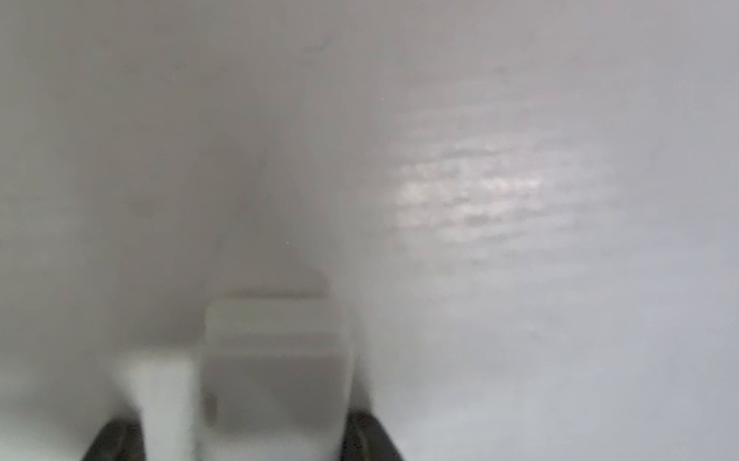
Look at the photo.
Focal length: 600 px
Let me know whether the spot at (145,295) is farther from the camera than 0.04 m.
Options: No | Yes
Yes
